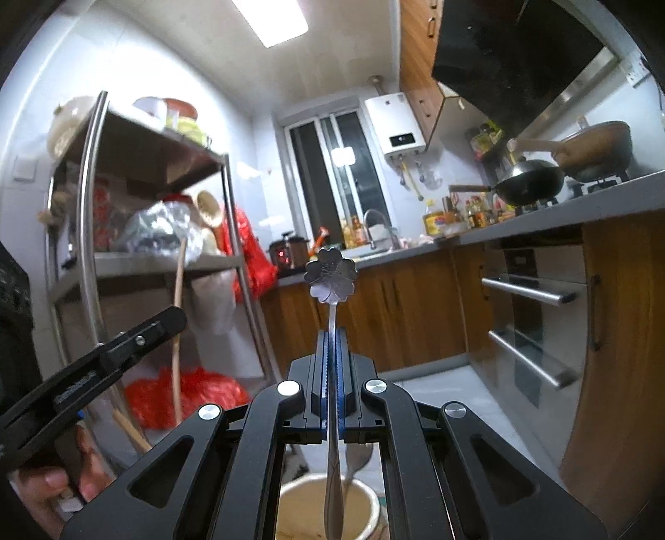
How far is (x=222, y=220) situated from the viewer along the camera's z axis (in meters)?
1.227

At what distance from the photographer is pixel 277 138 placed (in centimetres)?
204.7

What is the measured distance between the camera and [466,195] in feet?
5.104

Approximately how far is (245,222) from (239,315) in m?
0.520

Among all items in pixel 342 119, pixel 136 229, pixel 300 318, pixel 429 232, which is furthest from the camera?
pixel 342 119

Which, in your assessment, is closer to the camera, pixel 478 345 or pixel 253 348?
pixel 478 345

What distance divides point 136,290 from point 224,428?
3.017 feet

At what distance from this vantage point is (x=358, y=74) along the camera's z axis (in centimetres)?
176.7

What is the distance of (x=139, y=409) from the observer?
423mm

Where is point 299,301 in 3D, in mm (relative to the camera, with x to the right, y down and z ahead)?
(-208, 164, 1551)

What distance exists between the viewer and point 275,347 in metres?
1.614

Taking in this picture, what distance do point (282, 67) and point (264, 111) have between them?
1.750ft

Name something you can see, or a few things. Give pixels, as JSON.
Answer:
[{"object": "cream jar", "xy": [299, 513]}]

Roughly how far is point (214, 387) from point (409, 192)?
74.04 inches

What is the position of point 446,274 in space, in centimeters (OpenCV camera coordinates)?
(64.5, -0.1, 137.0)

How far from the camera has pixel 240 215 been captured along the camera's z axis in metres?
1.368

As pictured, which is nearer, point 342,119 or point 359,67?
point 359,67

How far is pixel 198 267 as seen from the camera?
0.591 m
